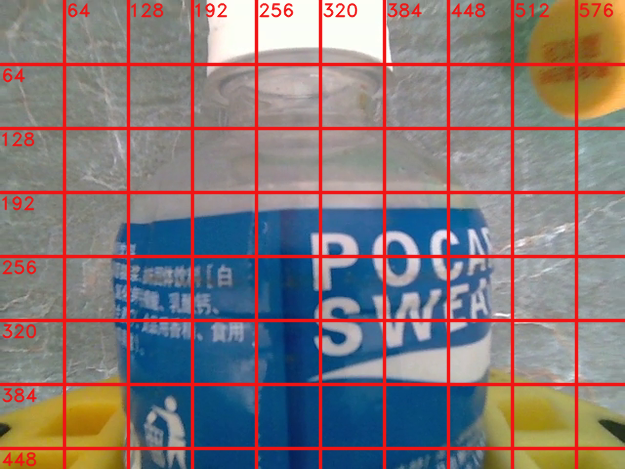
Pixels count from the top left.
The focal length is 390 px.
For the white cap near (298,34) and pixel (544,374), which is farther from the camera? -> Pixel (544,374) is the farther one.
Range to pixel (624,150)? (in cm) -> 13.1 centimeters.
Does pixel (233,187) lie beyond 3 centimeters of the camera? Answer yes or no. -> yes
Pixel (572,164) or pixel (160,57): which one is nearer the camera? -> I'd say pixel (160,57).
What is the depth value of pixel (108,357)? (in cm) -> Estimated at 10.5 centimeters.
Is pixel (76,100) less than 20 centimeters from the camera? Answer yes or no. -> yes
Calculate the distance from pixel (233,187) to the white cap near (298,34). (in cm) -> Around 3.1 centimeters.
